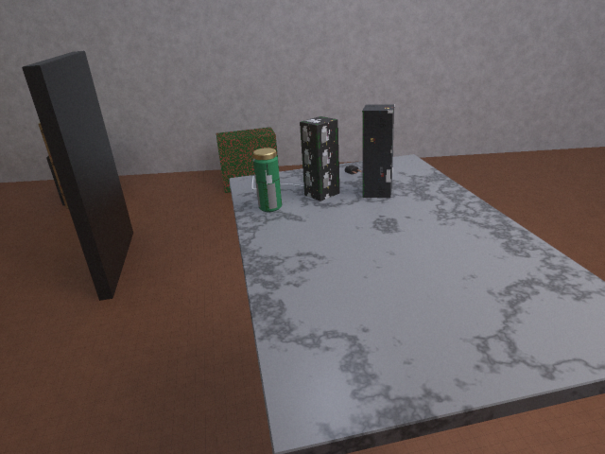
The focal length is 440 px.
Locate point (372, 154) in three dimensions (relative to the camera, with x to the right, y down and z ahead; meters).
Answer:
(0.177, -0.182, 1.106)

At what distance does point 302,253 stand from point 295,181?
432 mm

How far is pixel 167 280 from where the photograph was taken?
2542 mm

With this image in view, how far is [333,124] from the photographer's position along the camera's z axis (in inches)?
43.48

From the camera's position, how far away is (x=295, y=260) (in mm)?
899

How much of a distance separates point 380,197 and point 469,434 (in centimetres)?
95.9

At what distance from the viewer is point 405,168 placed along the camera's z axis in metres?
1.341

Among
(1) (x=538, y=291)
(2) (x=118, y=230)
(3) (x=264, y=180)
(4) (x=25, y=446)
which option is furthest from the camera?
(2) (x=118, y=230)

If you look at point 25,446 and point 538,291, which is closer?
point 538,291

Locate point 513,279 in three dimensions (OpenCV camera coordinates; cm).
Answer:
(38.0, 9.4, 79.1)

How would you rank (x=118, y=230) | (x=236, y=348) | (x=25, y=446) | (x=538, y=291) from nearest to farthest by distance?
(x=538, y=291) < (x=25, y=446) < (x=236, y=348) < (x=118, y=230)

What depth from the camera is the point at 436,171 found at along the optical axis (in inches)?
51.27

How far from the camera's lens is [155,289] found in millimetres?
2462

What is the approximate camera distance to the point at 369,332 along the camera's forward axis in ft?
2.263

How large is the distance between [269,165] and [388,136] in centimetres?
30.0

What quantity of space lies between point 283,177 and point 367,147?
332mm

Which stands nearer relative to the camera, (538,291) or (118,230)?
(538,291)

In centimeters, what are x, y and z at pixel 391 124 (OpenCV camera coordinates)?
(21.6, -24.8, 106.2)

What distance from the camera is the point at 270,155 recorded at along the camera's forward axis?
3.461 ft

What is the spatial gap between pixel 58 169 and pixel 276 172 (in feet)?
4.815

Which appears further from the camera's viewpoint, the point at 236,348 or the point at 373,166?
the point at 236,348

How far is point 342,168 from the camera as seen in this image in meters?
1.378

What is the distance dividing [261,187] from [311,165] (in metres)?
0.148
